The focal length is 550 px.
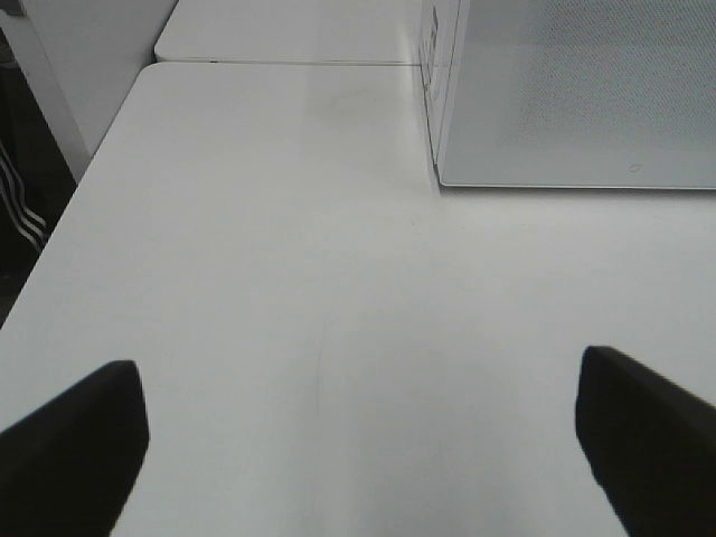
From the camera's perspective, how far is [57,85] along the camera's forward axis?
0.50 m

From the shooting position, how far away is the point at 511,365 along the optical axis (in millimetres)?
396

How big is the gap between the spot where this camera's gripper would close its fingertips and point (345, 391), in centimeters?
27.1

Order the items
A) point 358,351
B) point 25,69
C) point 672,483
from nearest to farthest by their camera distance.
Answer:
point 672,483, point 358,351, point 25,69

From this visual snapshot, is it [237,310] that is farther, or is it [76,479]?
[237,310]

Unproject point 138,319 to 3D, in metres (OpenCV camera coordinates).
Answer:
(-0.167, 0.058, 0.425)

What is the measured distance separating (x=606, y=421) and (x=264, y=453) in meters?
0.29

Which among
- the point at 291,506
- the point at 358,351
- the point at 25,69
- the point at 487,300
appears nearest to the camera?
the point at 291,506

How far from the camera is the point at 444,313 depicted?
0.43m

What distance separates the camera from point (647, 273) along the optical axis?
0.45 meters

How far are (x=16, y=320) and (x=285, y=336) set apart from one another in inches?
8.16

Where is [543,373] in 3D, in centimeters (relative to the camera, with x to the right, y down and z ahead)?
(13.2, 9.1, 39.2)

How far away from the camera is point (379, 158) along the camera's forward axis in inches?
21.82

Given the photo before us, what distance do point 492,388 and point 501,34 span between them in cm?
24.9

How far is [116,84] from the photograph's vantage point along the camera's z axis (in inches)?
23.99

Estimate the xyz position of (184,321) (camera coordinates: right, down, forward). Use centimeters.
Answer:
(-13.1, 5.9, 42.3)

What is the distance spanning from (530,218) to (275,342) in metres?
0.25

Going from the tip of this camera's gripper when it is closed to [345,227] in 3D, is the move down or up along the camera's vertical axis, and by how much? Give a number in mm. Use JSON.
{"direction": "up", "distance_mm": 46}

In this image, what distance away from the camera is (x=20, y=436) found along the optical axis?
0.09 m

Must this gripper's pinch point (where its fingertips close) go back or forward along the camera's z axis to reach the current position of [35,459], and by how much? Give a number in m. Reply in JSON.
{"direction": "back", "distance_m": 0.038}

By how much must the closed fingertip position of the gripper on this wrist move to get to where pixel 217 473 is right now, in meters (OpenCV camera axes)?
(-0.086, 0.111, 0.225)

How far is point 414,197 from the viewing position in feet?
1.69

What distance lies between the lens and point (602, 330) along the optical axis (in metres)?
0.41

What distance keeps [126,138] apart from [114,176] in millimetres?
59

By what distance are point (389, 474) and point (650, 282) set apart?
26.2cm

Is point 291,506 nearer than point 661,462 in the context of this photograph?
No

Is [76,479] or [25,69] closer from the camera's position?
[76,479]
